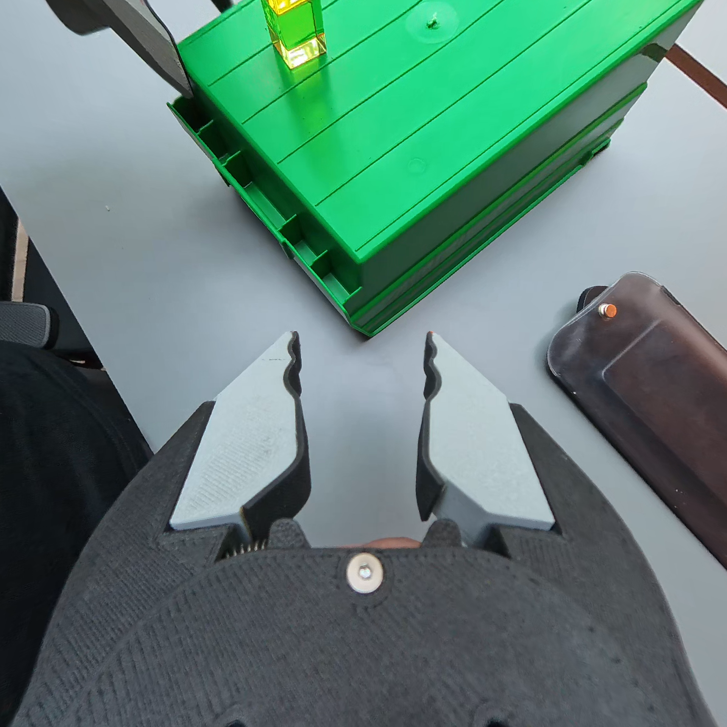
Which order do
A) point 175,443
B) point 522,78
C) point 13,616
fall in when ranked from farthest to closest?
1. point 522,78
2. point 13,616
3. point 175,443

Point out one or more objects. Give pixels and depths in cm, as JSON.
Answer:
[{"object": "box", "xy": [413, 157], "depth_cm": 16.3}, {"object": "table", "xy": [138, 236], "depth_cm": 27.9}, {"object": "dark brown case", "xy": [645, 393], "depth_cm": 22.6}]

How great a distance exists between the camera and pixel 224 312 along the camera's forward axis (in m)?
0.263

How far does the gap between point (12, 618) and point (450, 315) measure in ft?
1.001

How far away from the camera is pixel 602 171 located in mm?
271

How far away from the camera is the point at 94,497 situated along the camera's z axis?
0.185 m

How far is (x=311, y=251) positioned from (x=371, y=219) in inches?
2.29

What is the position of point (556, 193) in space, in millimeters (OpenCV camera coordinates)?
(170, -150, 270)

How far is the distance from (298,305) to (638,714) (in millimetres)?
259

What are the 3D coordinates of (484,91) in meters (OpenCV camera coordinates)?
(0.067, -0.150, 0.168)

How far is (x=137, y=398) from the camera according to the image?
253mm

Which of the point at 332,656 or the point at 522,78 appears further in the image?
the point at 522,78

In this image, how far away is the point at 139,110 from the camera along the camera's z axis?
30.3 centimetres

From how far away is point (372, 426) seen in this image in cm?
24.2

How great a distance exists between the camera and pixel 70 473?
0.183m

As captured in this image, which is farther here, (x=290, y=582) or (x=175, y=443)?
(x=175, y=443)

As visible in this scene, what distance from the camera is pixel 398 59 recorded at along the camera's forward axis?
0.574 feet

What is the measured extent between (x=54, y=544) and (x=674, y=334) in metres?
0.421
